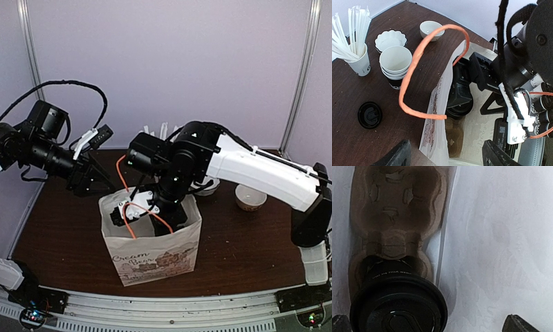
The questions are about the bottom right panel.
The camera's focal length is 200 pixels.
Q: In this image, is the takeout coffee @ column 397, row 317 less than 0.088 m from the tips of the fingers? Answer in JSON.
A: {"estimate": true}
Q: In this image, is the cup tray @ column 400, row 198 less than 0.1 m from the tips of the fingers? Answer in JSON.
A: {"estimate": false}
